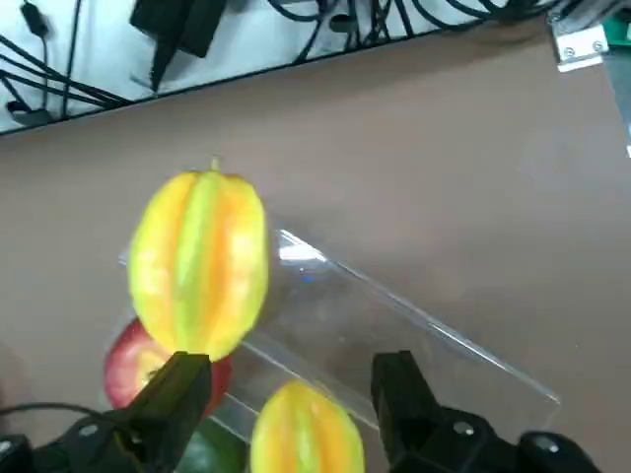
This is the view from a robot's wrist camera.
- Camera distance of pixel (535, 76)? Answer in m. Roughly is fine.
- 0.40 m
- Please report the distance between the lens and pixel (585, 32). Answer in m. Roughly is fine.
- 0.39 m
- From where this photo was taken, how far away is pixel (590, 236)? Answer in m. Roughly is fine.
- 0.39 m
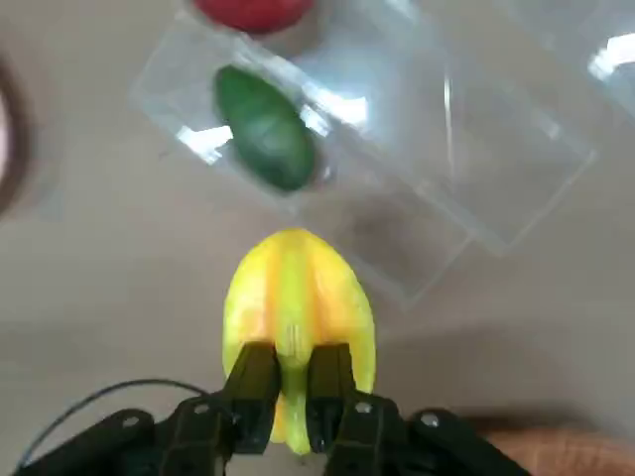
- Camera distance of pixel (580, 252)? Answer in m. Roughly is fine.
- 0.34 m
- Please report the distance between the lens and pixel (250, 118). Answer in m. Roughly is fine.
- 0.24 m
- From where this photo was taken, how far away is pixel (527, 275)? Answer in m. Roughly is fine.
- 0.34 m
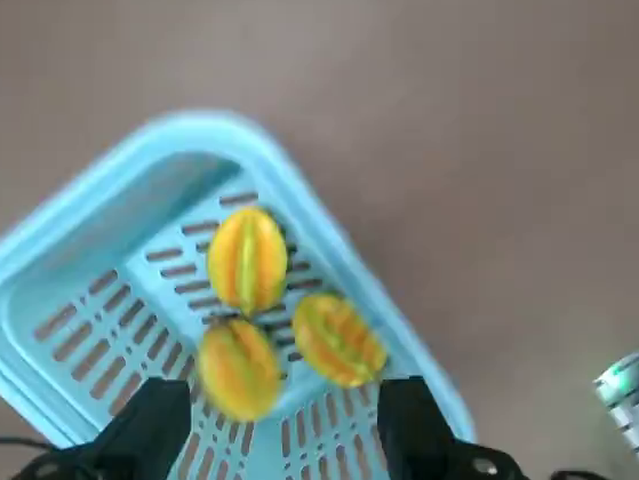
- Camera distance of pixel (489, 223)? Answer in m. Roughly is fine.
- 0.45 m
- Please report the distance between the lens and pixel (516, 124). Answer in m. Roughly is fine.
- 0.43 m
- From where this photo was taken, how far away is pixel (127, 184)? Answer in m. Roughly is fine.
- 0.25 m
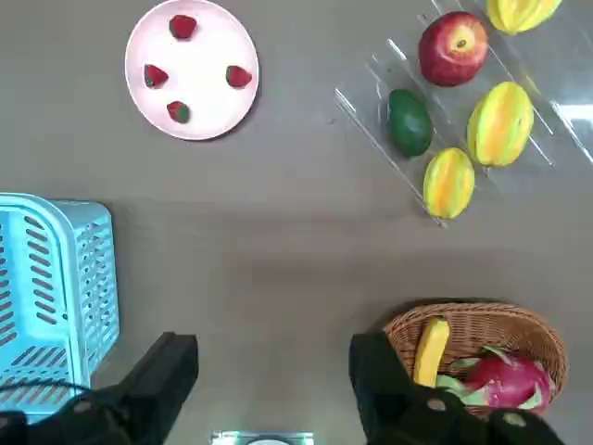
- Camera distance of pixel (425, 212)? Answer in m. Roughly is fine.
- 0.61 m
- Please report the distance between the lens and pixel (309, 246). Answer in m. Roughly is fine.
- 0.62 m
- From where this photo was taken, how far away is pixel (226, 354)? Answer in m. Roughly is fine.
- 0.66 m
